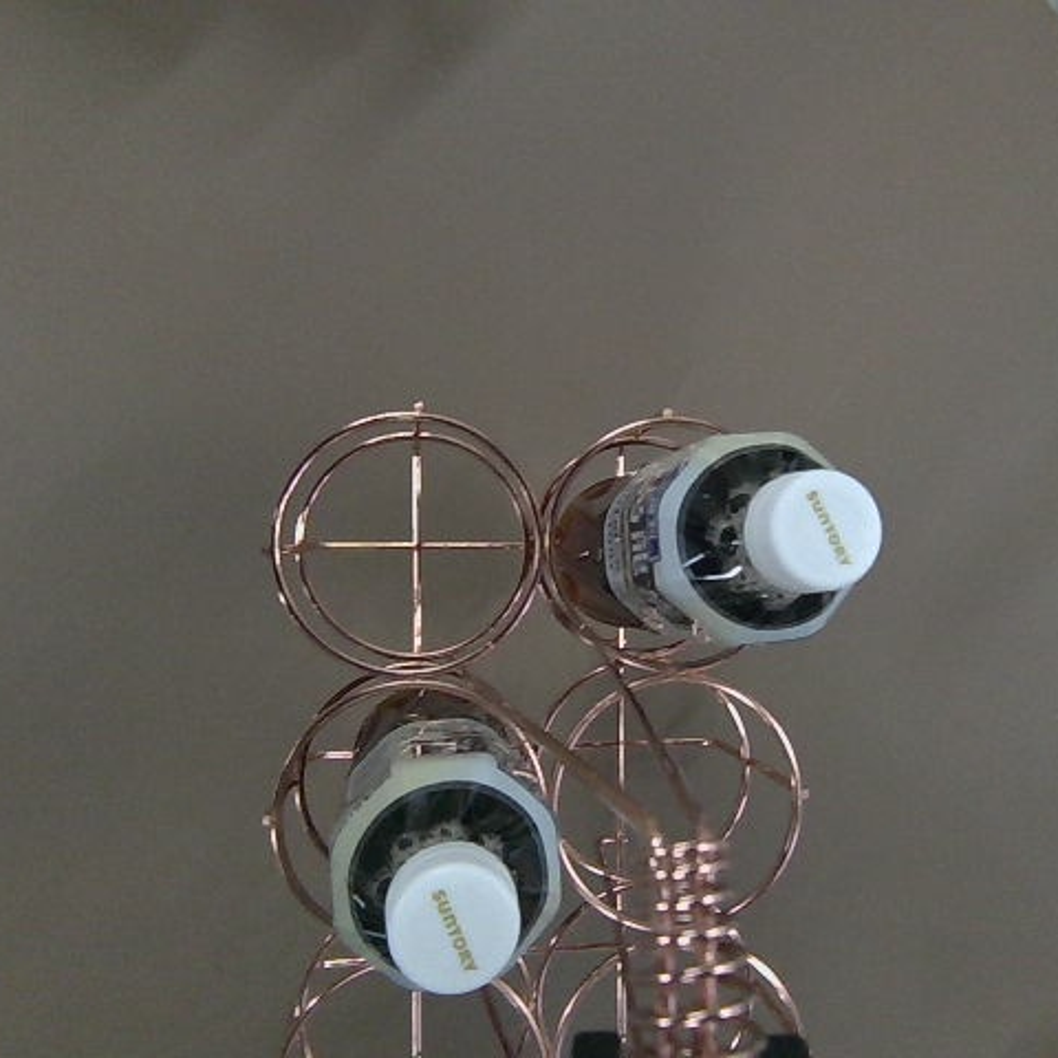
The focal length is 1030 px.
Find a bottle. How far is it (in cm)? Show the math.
Pixel: (735, 494)
Opposite edges: (710, 438), (721, 642)
Size in the image = sqrt((721 - 710)^2 + (642 - 438)^2) = 204 px
True size ≈ 5.7 cm
Distance = focal length * true size / size in the image = 1030 * 5.7 / 204 = 28.8 cm
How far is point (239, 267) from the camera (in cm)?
50.2
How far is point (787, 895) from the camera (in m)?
0.55
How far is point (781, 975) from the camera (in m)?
0.55
